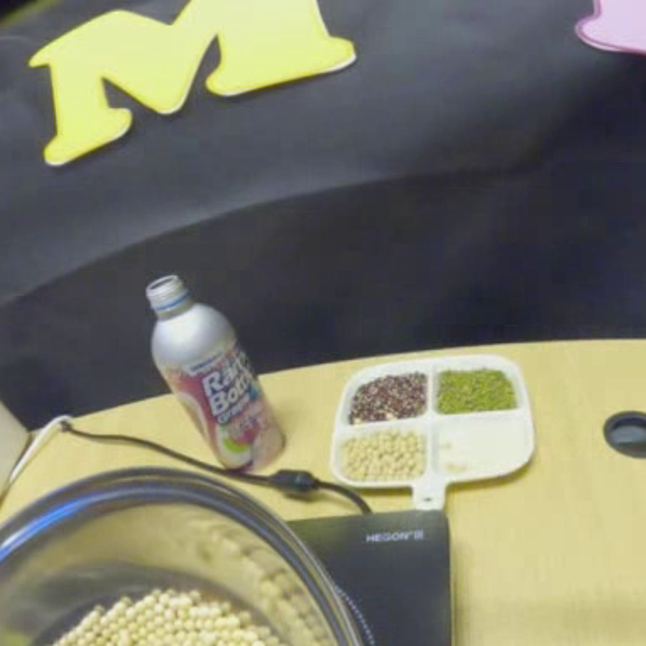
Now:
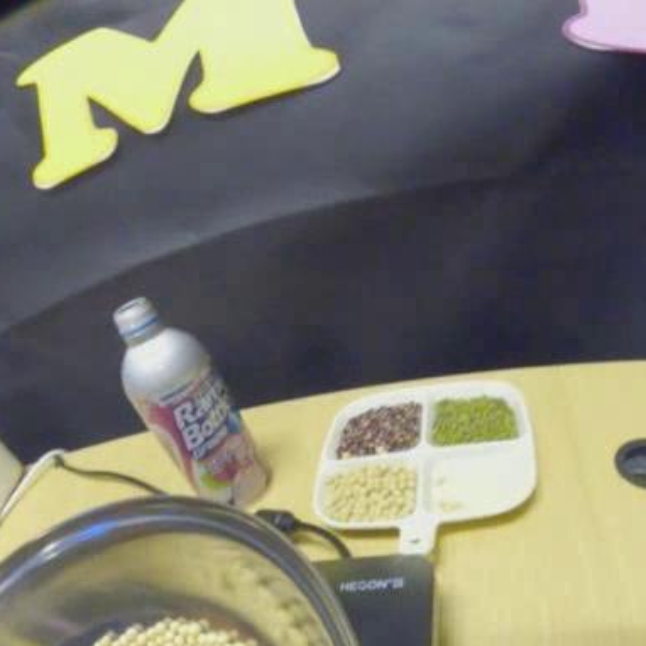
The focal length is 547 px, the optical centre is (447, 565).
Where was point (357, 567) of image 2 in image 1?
[378, 521]
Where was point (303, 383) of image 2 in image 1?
[310, 353]
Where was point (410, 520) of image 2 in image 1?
[421, 480]
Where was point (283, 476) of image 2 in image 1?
[297, 439]
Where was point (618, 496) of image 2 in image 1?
[606, 463]
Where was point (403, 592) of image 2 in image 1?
[423, 543]
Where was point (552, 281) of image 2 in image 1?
[547, 263]
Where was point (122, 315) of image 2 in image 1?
[154, 291]
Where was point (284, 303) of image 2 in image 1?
[293, 277]
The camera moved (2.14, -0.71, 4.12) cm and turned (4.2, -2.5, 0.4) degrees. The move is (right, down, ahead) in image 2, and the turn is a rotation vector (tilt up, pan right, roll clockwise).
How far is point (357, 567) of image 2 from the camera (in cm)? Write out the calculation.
Same point in image 1: (378, 521)
Lens distortion: too large to triangulate
Depth by eye ≈ 28.1 cm
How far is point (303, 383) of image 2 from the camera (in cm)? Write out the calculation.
Same point in image 1: (310, 353)
Lens distortion: too large to triangulate
Depth by eye ≈ 57.3 cm
